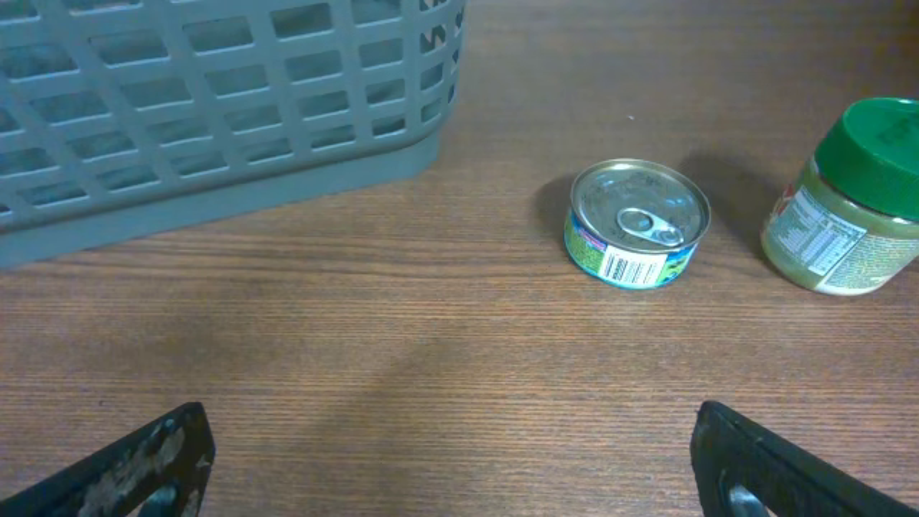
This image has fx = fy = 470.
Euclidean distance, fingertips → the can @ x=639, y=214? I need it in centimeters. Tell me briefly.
Distance is 20.0cm.

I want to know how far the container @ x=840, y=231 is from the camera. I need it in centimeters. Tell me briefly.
It's 22.9cm away.

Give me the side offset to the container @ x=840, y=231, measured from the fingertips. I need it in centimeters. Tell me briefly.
Roughly 19.0cm right.

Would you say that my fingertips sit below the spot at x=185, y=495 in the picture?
No.

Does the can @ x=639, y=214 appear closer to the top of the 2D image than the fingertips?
Yes.

